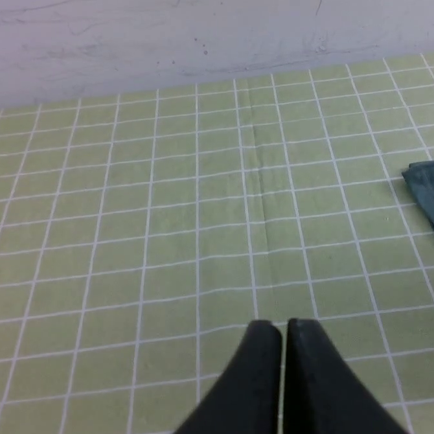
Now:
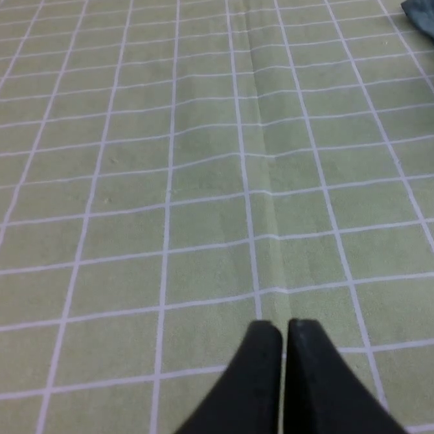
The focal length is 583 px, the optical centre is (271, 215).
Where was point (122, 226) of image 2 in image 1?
out of view
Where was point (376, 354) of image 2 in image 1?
out of view
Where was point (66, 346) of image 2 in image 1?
out of view
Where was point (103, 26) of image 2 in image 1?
[128, 182]
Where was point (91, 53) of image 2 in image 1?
[120, 219]
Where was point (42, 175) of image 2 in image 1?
[86, 382]
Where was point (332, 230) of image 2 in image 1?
out of view
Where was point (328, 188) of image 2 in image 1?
hidden
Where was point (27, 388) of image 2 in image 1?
out of view
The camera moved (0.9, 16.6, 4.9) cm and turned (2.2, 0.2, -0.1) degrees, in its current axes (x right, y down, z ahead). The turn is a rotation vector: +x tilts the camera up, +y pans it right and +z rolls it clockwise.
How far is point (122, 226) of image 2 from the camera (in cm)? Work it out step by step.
Same point in image 1: out of view, so can't triangulate
Depth ≈ 33.4 cm
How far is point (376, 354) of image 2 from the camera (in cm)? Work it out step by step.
Same point in image 1: out of view, so can't triangulate
Depth ≈ 25.6 cm
